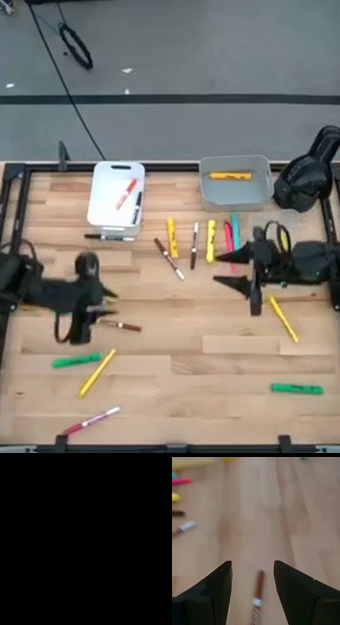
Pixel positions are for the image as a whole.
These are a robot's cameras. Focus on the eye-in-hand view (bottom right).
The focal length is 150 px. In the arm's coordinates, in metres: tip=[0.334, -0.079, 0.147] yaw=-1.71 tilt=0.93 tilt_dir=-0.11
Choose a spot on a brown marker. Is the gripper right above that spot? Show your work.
Brown marker: pixel (257, 595)
Spot straight below the gripper: (251, 607)
Gap right in the picture ≈ 0.012 m
Gap up in the picture ≈ 0.018 m
Picture right, in the arm's axes = (cos(yaw), sin(yaw)) = (cos(-1.71), sin(-1.71)) = (-0.139, -0.990)
Picture up, in the arm's axes = (-sin(yaw), cos(yaw)) = (0.990, -0.139)
Move = gap right × picture right + gap up × picture up = 0.012 × (-0.139, -0.990) + 0.018 × (0.990, -0.139) = (0.016, -0.014) m
Goal = tip + move = (0.334, -0.079) + (0.016, -0.014) = (0.350, -0.093) m
Length of the move = √(0.016² + (-0.014)²) = 0.021 m
Lined up (within 0.02 m)? 0.021 ≥ 0.02, so no
